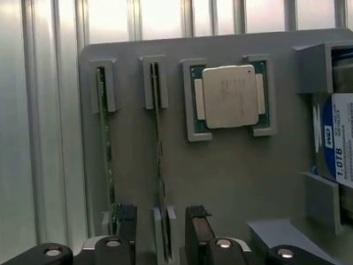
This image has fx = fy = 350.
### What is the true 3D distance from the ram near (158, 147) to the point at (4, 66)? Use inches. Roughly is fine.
5 inches

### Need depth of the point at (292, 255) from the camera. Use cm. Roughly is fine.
10 centimetres

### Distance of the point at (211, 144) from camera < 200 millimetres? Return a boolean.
false

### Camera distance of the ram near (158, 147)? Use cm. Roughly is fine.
24 centimetres

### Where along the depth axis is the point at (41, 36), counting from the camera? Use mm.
249 millimetres

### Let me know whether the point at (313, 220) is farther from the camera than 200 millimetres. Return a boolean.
true

